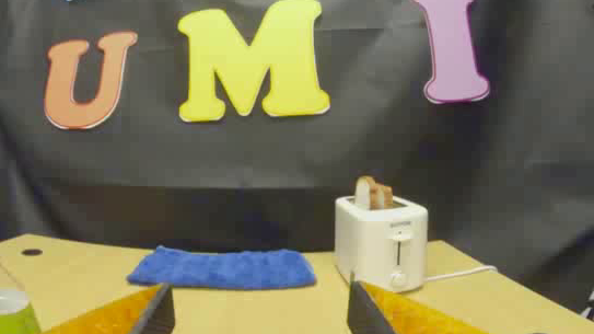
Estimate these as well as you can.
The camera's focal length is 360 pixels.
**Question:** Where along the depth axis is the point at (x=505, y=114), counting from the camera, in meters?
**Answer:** 0.677 meters

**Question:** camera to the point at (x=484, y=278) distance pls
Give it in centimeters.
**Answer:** 54.6 centimeters

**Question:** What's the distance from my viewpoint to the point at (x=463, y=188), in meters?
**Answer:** 0.732 meters

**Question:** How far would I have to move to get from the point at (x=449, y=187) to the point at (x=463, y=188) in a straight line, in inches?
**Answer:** 1.4 inches

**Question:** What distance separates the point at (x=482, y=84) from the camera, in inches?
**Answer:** 26.3 inches

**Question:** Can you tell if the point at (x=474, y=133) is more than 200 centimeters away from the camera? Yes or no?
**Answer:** No

